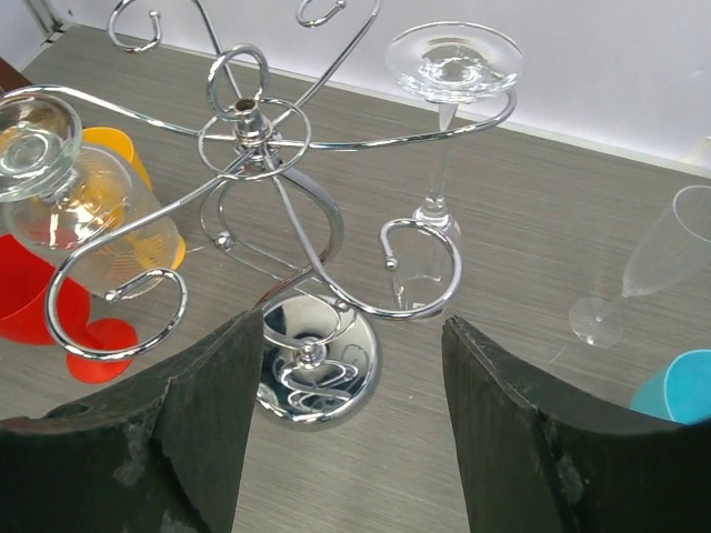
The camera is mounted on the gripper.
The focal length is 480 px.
(1) Turning the photo upside down by flipping it top to bottom, on which side would the blue cup located at column 710, row 383 appear, left or right?
Solution: right
(2) If the wrist camera were remounted upside down, on which side of the gripper would the red cup located at column 0, row 280 show up in its photos, left or right?
Solution: right
(3) If the arm must grab whichever item is horizontally nearer the left edge of the image, which does it take, the red cup located at column 0, row 280 or the blue cup located at column 710, row 383?
Solution: the red cup
